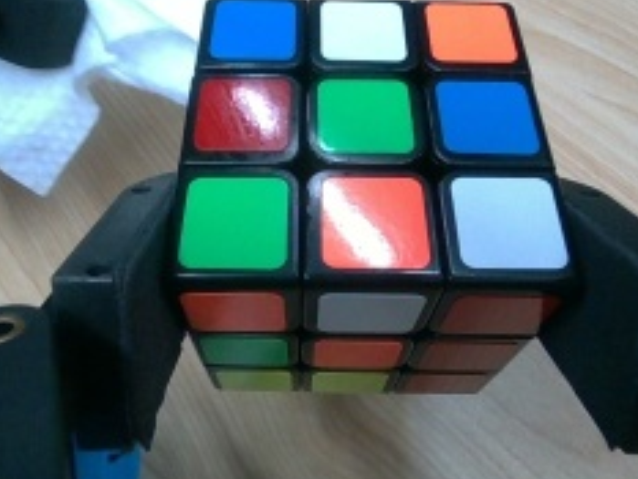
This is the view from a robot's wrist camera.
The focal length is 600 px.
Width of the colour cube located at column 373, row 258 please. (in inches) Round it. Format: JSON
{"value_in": 2}

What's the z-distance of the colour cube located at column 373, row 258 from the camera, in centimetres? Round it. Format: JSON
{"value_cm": 7}

